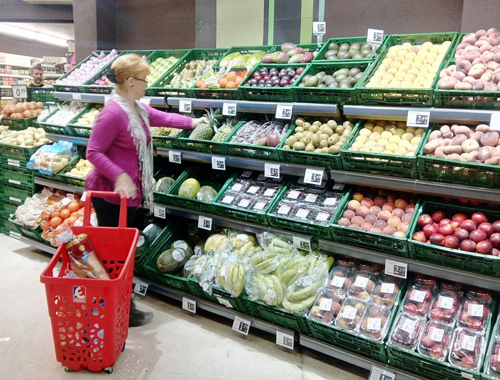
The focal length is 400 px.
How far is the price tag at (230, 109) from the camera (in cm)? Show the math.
Endpoints: (222, 109), (236, 109)
True size ~ 11.4 cm
Size in the image = 236 - 222 = 14 px
Depth = focal length * true size / size in the image = 400 * 11.4 / 14 = 325.7 cm
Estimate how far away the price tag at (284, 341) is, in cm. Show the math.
Endpoints: (276, 330), (293, 349)
True size ~ 16.1 cm
Size in the image = sqrt((293 - 276)**2 + (349 - 330)**2) = 25 px
Depth = focal length * true size / size in the image = 400 * 16.1 / 25 = 257.6 cm
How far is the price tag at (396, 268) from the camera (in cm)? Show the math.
Endpoints: (384, 266), (407, 271)
True size ~ 13.6 cm
Size in the image = sqrt((407 - 384)**2 + (271 - 266)**2) = 24 px
Depth = focal length * true size / size in the image = 400 * 13.6 / 24 = 226.7 cm
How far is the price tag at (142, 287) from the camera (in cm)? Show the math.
Endpoints: (141, 280), (137, 293)
True size ~ 11.2 cm
Size in the image = sqrt((141 - 137)**2 + (293 - 280)**2) = 14 px
Depth = focal length * true size / size in the image = 400 * 11.2 / 14 = 320.0 cm
